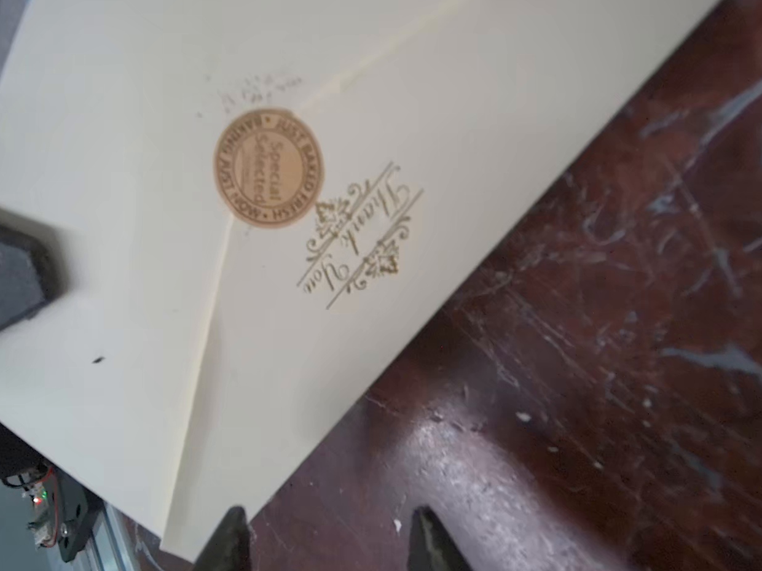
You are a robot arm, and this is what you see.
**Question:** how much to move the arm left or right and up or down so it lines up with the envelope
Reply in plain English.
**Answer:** You'd go 0.8 cm to the left and 8.1 cm up.

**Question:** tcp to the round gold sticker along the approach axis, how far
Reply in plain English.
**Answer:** 3.2 cm or so.

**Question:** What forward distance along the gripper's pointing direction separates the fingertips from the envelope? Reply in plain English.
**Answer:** 3.3 cm ahead.

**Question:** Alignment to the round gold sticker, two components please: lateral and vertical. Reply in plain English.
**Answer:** Just 1.4 cm to the left and 7.0 cm up.

